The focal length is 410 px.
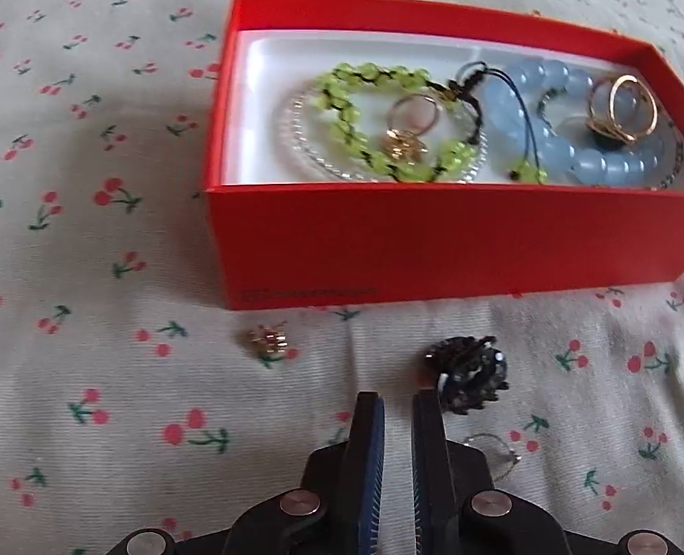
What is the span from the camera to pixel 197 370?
0.141 meters

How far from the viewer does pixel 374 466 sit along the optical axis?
0.089 metres

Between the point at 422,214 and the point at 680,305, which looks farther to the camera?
the point at 680,305

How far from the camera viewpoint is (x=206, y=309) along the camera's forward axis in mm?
150

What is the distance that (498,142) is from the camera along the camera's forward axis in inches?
5.96

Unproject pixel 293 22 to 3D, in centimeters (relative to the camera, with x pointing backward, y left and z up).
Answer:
(-16.1, 2.0, 9.1)

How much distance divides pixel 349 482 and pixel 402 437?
0.191ft

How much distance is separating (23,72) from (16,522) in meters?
0.212

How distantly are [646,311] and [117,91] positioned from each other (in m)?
0.241

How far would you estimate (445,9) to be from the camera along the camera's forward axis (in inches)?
6.34

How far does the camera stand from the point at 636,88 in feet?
0.531

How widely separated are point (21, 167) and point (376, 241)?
0.506ft

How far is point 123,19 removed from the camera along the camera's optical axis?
0.223 m

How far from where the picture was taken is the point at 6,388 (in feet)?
0.429

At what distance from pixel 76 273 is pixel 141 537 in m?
0.109

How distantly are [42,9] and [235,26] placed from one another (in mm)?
191

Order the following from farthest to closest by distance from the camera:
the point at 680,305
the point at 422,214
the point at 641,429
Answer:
the point at 680,305, the point at 641,429, the point at 422,214

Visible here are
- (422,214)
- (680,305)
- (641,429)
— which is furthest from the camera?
(680,305)

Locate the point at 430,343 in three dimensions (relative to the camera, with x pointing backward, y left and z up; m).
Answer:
(-0.154, -0.028, -0.021)

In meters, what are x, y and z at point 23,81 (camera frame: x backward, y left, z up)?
(-0.200, 0.167, 0.097)

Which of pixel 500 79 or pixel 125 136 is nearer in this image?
pixel 500 79

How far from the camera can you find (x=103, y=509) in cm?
11.9

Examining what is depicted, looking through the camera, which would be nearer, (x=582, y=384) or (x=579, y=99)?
(x=582, y=384)
